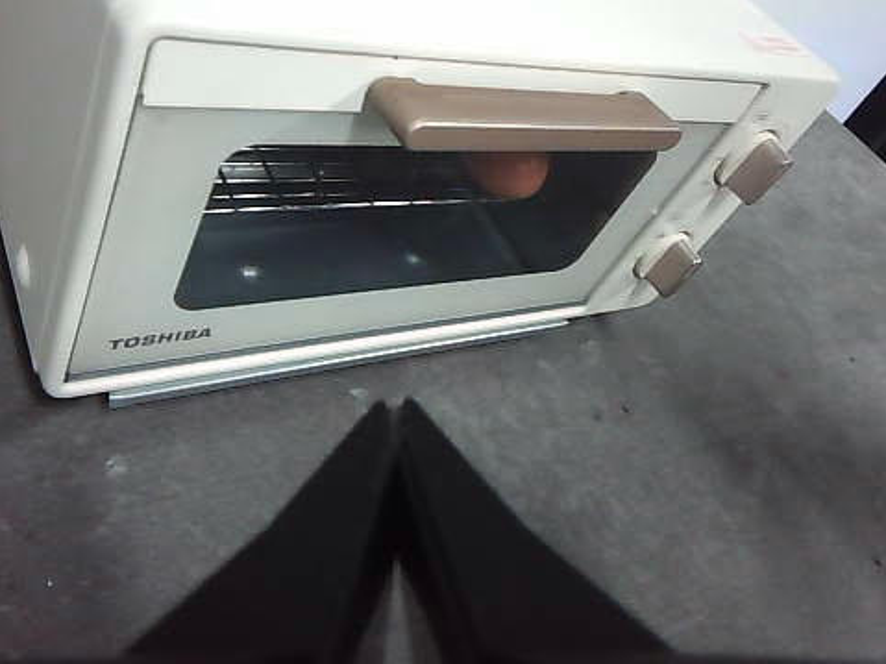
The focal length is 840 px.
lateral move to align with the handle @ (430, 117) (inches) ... right: 0.4
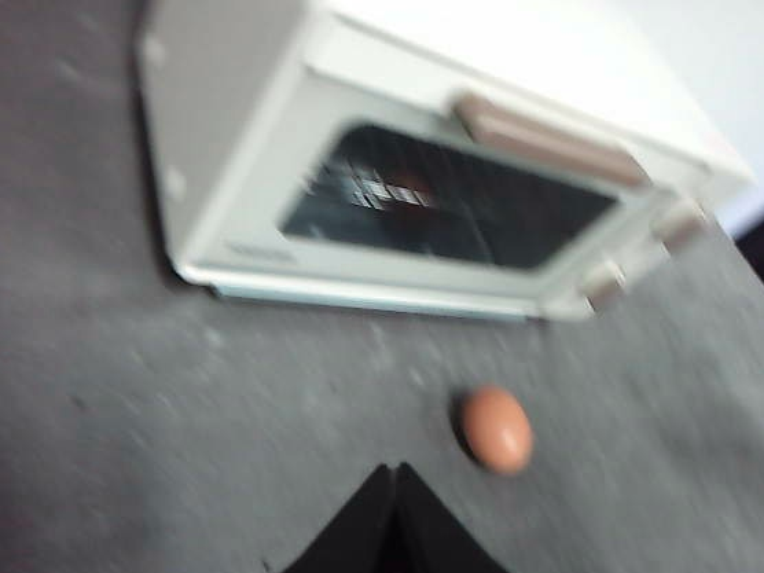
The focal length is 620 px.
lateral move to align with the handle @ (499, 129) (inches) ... right: 1.8
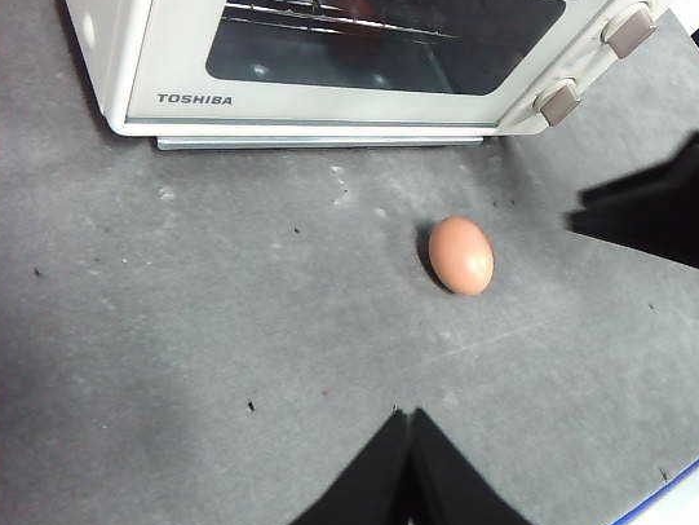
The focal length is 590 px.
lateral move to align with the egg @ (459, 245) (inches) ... right: 1.3
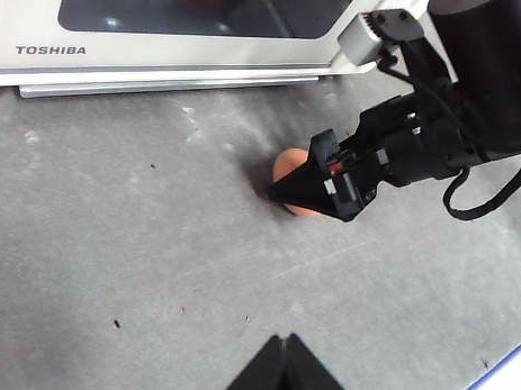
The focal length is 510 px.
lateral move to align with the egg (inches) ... right: 0.2
